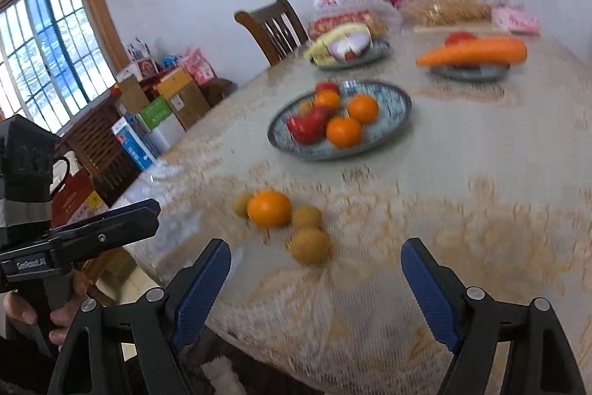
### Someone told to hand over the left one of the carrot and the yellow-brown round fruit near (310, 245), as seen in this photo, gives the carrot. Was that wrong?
Yes

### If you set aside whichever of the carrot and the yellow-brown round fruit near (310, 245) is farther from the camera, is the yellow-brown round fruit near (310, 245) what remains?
Yes

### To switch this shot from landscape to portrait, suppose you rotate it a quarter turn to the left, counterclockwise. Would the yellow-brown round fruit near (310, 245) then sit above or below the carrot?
Below

